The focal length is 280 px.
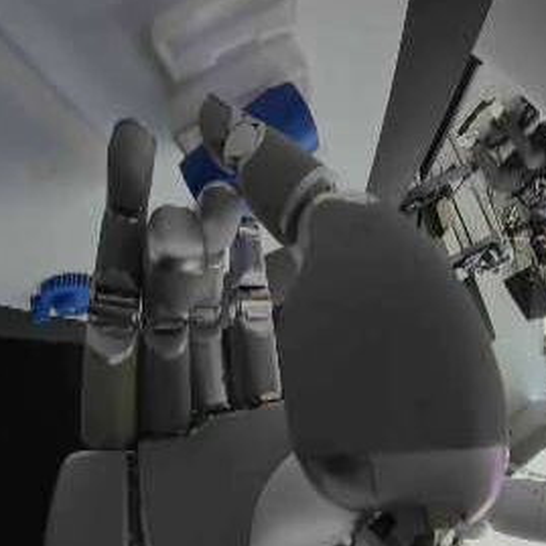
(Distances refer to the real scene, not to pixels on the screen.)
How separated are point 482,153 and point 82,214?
2.705m

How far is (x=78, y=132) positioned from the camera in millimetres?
104

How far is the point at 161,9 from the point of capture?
7.7cm

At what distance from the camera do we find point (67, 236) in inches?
6.36

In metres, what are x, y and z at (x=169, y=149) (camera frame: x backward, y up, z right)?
(-0.137, 0.054, -0.057)

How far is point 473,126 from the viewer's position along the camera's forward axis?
1.596 meters

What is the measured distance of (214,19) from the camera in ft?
0.281

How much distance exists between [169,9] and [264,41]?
0.139ft

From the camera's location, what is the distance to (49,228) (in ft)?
0.478

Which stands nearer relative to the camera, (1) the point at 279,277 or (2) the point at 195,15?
(2) the point at 195,15

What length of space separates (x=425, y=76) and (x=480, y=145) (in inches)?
98.31

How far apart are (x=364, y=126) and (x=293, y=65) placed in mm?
89

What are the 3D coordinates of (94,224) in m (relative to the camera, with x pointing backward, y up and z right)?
(-0.163, 0.025, -0.123)

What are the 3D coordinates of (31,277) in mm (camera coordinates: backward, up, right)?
(-181, -7, -207)

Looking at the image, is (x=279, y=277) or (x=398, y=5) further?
(x=279, y=277)

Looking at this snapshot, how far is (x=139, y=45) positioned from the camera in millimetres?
86

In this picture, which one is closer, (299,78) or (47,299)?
(299,78)

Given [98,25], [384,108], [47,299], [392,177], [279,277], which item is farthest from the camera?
[279,277]

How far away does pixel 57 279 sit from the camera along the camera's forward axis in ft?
0.646

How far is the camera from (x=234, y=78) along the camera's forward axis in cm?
11.4

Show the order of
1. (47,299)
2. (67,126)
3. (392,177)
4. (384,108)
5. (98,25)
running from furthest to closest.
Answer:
1. (392,177)
2. (47,299)
3. (384,108)
4. (67,126)
5. (98,25)

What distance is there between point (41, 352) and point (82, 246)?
33.5cm
